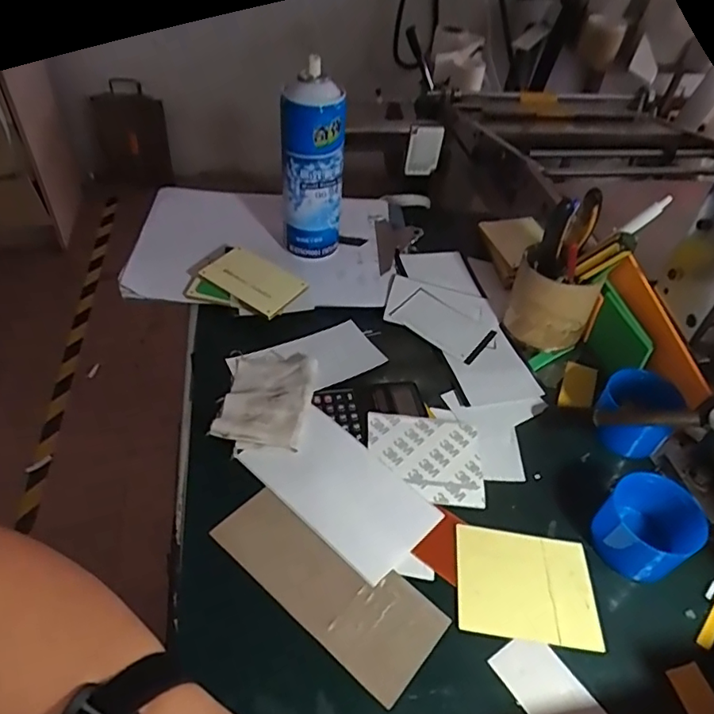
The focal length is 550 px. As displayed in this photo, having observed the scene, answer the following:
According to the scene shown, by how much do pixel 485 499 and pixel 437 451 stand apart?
0.054m

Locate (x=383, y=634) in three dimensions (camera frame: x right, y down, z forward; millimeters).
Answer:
(18, 187, 372)

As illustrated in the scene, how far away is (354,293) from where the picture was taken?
1.956ft

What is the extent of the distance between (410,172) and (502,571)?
0.478 m

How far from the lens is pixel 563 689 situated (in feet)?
1.168

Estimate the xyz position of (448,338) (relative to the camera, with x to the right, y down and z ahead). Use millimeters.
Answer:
(94, -19, 568)

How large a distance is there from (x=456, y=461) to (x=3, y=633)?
12.82 inches

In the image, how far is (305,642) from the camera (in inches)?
14.50

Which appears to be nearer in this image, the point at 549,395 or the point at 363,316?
the point at 549,395

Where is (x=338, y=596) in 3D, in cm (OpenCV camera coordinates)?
(-1.3, 16.8, 38.5)

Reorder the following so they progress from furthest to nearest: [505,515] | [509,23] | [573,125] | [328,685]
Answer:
1. [509,23]
2. [573,125]
3. [505,515]
4. [328,685]

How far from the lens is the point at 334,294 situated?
591 millimetres

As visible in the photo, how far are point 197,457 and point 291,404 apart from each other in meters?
0.088

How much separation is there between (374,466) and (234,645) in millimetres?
164

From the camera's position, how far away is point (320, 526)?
41.7 centimetres

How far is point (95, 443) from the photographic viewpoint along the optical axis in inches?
57.96

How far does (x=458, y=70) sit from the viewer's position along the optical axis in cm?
159.6

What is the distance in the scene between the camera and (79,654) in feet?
0.914

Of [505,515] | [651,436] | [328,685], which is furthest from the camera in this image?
[651,436]

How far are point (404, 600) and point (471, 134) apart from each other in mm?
742

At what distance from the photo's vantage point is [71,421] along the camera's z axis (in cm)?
151.7

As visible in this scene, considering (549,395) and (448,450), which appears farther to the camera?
(549,395)
